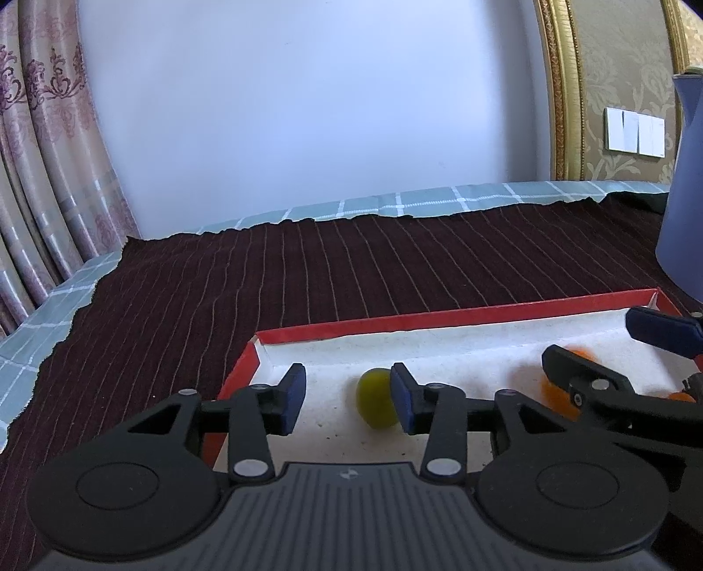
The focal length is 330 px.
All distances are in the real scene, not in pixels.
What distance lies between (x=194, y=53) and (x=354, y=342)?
2.693 ft

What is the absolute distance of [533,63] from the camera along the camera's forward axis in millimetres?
460

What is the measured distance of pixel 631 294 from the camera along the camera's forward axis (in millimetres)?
174

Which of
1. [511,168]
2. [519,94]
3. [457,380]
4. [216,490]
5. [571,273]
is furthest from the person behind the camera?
[511,168]

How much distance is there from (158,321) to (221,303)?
0.082m

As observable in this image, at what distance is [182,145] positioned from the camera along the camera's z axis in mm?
743

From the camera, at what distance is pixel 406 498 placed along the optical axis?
5.0 cm

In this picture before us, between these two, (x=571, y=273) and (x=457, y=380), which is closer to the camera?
(x=457, y=380)

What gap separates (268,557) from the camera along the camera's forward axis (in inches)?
1.46

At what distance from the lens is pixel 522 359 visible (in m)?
0.193

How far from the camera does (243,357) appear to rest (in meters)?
0.200

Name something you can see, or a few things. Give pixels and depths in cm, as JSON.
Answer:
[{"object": "pale back wall", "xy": [307, 110], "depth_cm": 65.3}, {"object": "red-rimmed tray", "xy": [439, 318], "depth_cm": 20.1}]

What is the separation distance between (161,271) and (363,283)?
0.306 metres

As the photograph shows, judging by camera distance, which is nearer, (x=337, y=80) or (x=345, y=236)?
(x=345, y=236)

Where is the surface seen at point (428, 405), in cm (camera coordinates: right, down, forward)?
(2.5, 3.5, 9.6)

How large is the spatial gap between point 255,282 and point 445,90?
0.557 meters

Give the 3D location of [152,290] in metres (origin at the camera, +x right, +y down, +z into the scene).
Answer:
(-0.260, -0.002, 0.381)

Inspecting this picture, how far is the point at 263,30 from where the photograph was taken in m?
0.545
